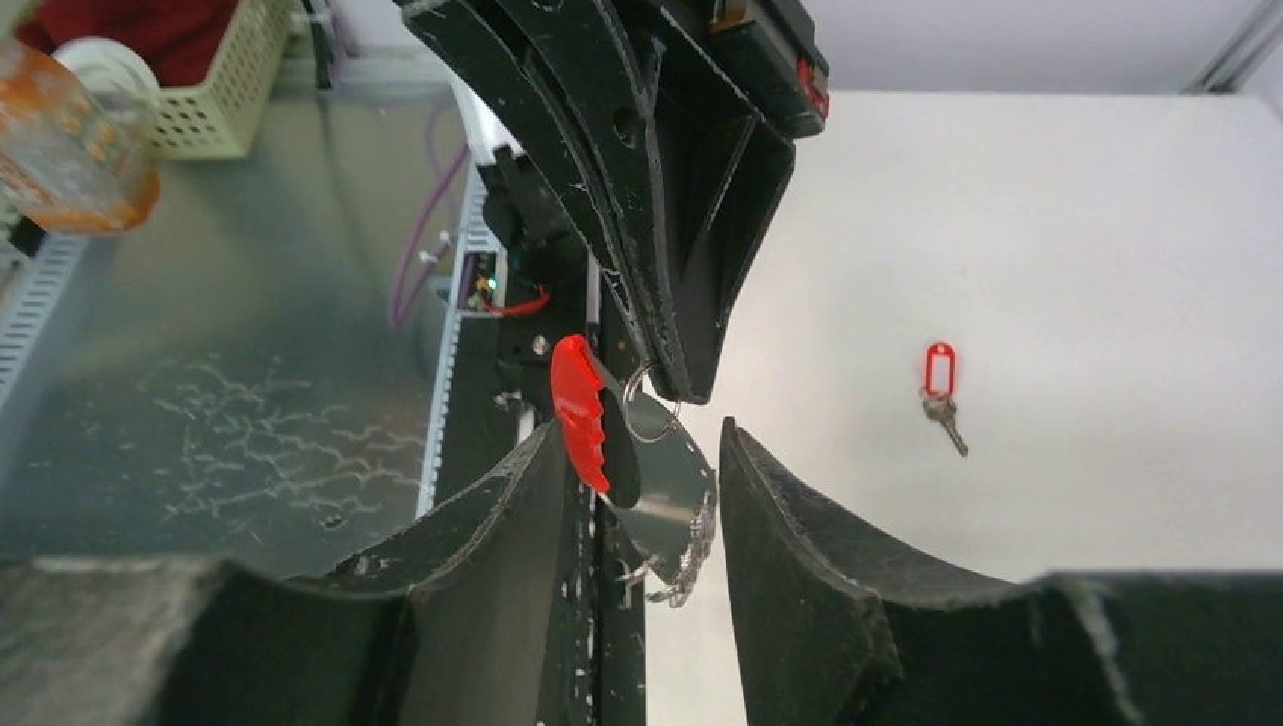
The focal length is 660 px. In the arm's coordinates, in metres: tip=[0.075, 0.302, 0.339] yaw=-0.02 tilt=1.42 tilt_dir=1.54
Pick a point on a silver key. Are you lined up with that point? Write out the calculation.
Silver key: pixel (937, 404)
Going straight down, the gripper lands at: (632, 640)
Gap right in the image ≈ 0.246 m
Gap up in the image ≈ 0.175 m
Image right, in the arm's axes = (cos(yaw), sin(yaw)) = (cos(-0.02), sin(-0.02)) = (1.000, -0.020)
Image up, in the arm's axes = (-sin(yaw), cos(yaw)) = (0.020, 1.000)
Move = gap right × image right + gap up × image up = 0.246 × (1.000, -0.020) + 0.175 × (0.020, 1.000) = (0.249, 0.170) m
New position = tip + move = (0.075, 0.302) + (0.249, 0.170) = (0.324, 0.472) m
Length of the move = √(0.249² + 0.170²) = 0.301 m
Lined up (within 0.02 m)? 0.301 ≥ 0.02, so no
